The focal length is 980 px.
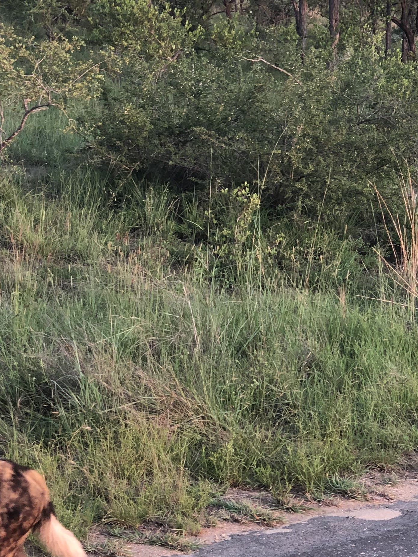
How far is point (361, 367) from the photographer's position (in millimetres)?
6520

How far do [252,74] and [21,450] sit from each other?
688cm

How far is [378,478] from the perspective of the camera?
548cm

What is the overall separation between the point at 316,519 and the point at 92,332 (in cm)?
221

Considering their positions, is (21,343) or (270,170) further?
(270,170)

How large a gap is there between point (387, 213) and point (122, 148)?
9.62 ft

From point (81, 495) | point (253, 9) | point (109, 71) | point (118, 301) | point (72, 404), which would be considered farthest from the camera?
point (253, 9)

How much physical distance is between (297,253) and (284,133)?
139cm

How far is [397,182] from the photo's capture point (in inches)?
424

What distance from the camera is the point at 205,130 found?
33.9ft

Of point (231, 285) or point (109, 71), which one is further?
point (109, 71)

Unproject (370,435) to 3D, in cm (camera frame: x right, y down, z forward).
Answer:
(94, 92, 583)

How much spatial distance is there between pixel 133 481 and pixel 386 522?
1262mm

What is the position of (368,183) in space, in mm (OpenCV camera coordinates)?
(1650, -984, 10269)

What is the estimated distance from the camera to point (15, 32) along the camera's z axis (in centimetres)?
1713

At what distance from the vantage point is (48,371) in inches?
229

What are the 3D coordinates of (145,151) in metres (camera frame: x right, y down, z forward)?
(-0.69, -1.37, 10.57)

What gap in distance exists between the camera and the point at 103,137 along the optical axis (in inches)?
426

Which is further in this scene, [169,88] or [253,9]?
[253,9]

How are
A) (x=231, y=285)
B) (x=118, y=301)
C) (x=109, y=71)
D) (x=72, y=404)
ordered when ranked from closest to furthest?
(x=72, y=404) < (x=118, y=301) < (x=231, y=285) < (x=109, y=71)

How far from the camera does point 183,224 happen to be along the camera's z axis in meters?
9.93

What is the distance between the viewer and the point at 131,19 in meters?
15.3

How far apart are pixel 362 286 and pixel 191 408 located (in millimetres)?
3833
